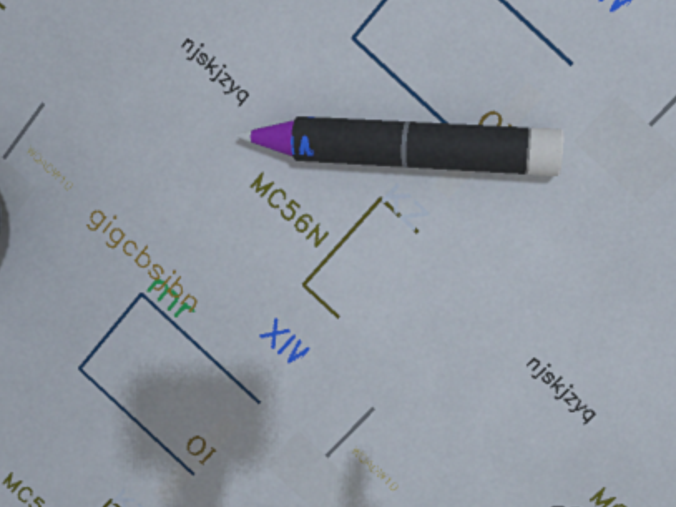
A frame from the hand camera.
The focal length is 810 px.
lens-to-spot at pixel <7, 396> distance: 0.407 m
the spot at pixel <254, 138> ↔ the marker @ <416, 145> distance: 0.069 m
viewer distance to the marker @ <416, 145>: 0.320 m
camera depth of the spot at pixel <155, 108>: 0.362 m
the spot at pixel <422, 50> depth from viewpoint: 0.331 m
